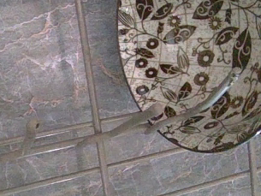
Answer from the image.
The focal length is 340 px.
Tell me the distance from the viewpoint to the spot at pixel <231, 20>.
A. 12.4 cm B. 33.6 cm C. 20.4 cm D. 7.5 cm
C.
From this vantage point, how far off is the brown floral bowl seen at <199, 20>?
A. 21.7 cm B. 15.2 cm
A.
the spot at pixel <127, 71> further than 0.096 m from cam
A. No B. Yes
B.
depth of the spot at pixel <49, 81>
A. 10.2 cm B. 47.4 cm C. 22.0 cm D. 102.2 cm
C.
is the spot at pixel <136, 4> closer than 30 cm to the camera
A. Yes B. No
A.
